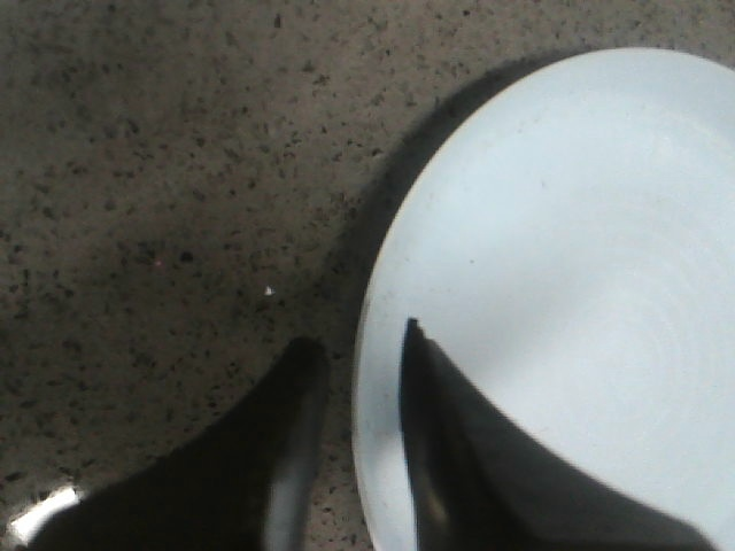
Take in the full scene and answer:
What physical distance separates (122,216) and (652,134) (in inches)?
5.99

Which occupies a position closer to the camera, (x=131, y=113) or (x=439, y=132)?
(x=131, y=113)

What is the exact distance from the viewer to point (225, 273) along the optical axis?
14.0 cm

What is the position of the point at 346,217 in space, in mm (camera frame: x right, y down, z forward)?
(-6, -9, 150)

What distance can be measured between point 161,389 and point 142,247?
34mm

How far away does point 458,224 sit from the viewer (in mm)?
152

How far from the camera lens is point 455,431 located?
0.087m

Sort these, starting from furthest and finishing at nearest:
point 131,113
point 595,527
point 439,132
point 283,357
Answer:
point 439,132, point 131,113, point 283,357, point 595,527

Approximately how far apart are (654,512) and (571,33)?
0.487 ft

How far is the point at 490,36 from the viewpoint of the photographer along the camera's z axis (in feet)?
0.542

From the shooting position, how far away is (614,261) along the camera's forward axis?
17.3 centimetres

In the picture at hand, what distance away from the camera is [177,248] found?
0.450 feet

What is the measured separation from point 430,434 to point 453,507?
16 mm

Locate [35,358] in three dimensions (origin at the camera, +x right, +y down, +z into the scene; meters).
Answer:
(-0.074, 0.024, 0.127)

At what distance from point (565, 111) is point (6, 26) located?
141mm

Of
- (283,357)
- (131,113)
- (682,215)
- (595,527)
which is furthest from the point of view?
(682,215)

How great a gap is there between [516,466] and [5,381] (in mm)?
111

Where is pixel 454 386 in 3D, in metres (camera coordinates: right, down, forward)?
(0.015, 0.024, 0.100)

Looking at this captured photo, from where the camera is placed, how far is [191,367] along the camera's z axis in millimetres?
137

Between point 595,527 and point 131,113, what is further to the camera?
point 131,113

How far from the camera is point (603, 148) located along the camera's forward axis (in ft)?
0.553

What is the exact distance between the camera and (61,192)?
0.130 m

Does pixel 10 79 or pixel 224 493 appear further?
pixel 10 79
